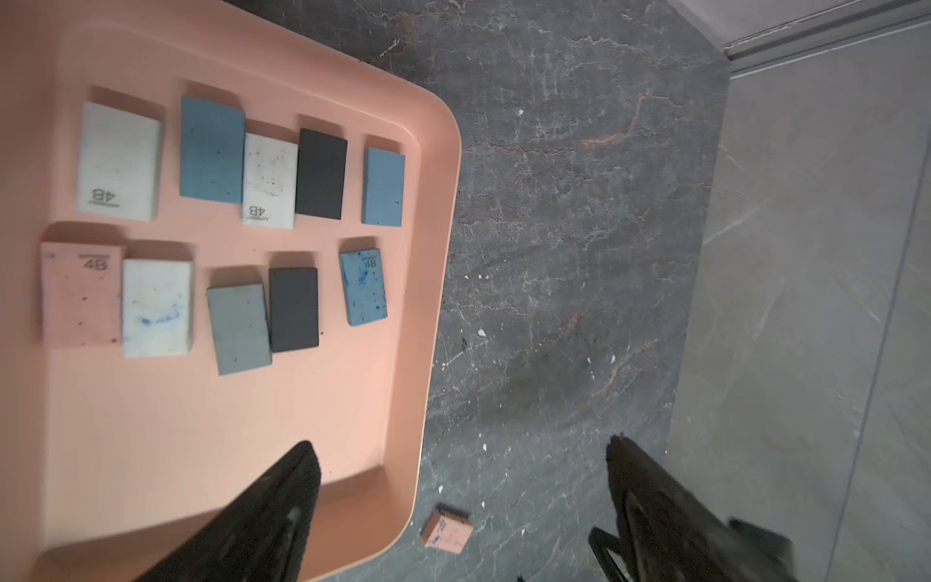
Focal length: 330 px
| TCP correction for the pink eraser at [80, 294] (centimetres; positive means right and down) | [-16.6, -1.9] |
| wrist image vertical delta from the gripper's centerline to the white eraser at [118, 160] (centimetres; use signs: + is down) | -6.7 |
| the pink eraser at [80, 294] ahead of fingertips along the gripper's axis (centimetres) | 6.0 |
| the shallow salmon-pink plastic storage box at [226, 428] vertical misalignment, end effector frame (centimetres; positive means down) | 6.6 |
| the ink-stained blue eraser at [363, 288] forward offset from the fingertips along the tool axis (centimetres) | 11.7 |
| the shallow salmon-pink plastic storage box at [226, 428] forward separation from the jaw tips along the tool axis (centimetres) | 6.7 |
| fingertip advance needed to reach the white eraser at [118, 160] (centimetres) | 8.5 |
